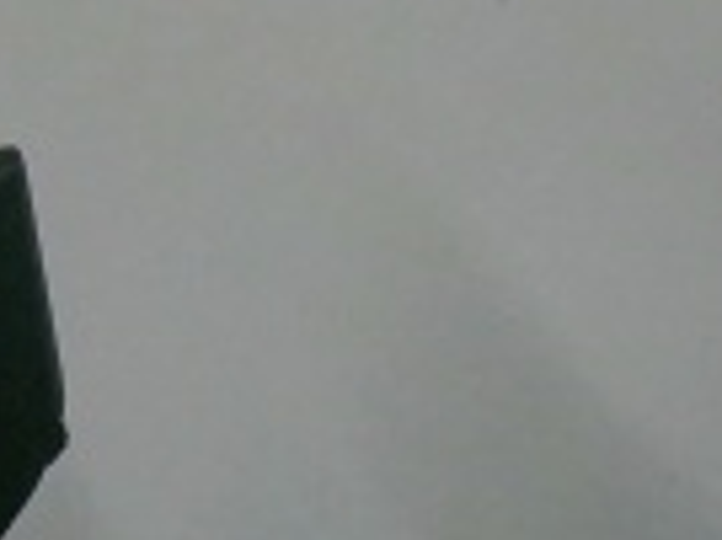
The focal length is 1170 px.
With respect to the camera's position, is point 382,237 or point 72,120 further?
point 72,120

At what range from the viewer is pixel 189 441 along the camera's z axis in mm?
146

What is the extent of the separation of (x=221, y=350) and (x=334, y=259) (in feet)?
0.06

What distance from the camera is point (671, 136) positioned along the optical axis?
0.495 feet

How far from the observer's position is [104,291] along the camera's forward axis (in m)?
0.16

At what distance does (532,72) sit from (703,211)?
0.110 ft

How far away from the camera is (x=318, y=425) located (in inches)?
5.61

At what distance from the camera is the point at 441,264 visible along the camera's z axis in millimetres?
149

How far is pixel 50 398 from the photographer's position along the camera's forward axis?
9.3 cm

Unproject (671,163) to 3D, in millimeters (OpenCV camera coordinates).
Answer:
(41, -14, 149)

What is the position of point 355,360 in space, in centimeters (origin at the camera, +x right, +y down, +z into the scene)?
(0.0, 1.1, 14.6)

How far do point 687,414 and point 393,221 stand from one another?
0.05m

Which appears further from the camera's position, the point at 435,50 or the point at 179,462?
the point at 435,50

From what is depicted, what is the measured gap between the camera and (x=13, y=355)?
8.9 centimetres

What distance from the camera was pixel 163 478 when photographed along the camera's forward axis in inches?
5.67

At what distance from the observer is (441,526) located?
0.13 m

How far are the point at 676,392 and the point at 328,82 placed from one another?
0.227ft

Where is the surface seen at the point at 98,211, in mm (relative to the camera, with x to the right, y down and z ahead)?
(-35, -8, 168)

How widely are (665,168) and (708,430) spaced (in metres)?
0.04

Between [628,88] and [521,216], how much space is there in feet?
0.08
